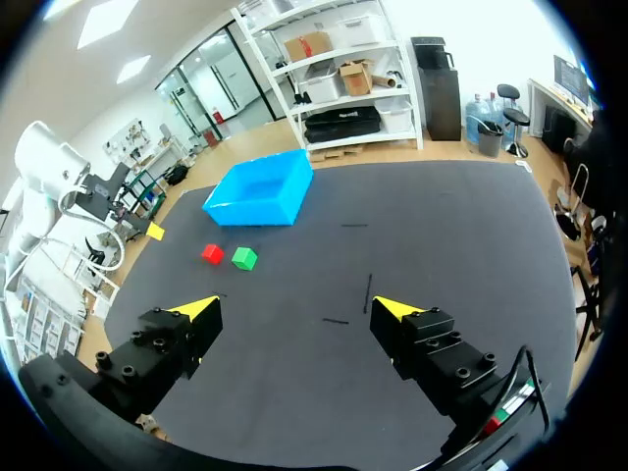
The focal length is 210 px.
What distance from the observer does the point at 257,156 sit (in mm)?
2523

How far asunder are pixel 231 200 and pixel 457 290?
20.68 inches

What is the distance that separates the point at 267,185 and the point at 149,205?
3.561 m

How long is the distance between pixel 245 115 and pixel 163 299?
4.045 metres

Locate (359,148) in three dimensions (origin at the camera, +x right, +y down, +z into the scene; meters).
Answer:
(0.521, -0.740, 1.771)

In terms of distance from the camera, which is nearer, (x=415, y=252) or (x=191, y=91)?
(x=415, y=252)

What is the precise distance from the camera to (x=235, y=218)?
0.441 meters

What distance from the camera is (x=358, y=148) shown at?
1.777m

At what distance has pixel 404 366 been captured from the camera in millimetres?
65

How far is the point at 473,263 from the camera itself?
21.6cm

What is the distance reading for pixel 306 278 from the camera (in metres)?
0.315

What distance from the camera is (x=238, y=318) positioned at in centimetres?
30.8

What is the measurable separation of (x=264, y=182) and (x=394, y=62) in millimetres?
1832

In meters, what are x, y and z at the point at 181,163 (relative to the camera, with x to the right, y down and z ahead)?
(-2.467, -1.324, 3.537)

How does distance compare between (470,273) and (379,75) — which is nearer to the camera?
(470,273)

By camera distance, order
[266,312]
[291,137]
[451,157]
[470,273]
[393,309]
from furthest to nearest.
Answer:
[291,137] > [451,157] > [266,312] > [470,273] > [393,309]

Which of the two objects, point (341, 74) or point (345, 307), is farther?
point (341, 74)

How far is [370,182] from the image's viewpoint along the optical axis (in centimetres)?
40.2

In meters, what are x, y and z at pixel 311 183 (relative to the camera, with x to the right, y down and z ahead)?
(0.019, -0.103, 0.469)

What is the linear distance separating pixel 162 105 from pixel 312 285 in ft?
17.665

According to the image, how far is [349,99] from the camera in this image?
4.532 ft

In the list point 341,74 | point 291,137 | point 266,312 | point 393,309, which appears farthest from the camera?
point 291,137

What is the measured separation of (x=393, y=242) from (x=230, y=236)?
0.347 meters
